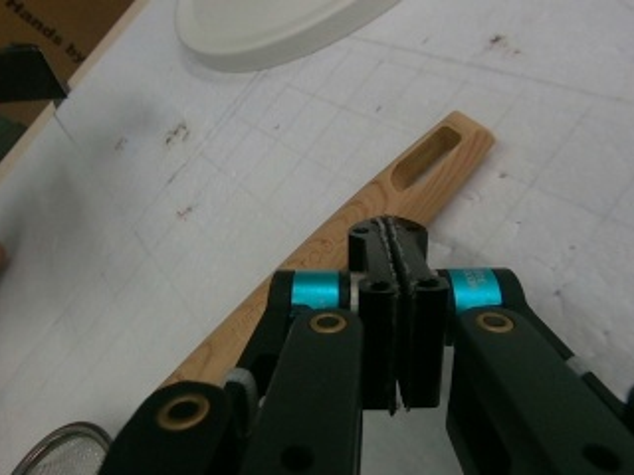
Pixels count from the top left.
Estimate how far from the lens the slotted handle seen at [415, 189] is. Answer: The image puts the slotted handle seen at [415, 189] at a depth of 11.4 centimetres.
Please tell me the depth of the spot at [252, 94] as seen from the camera. Answer: The z-distance from the camera to the spot at [252, 94] is 20.3 centimetres.
Tell me: the spot at [327, 388] or the spot at [613, 351], which is nearer the camera? Answer: Comparing the spot at [327, 388] with the spot at [613, 351], the nearer to the camera is the spot at [327, 388].
Estimate depth: the spot at [331, 56]. Answer: The camera's distance to the spot at [331, 56] comes out to 18.3 centimetres.
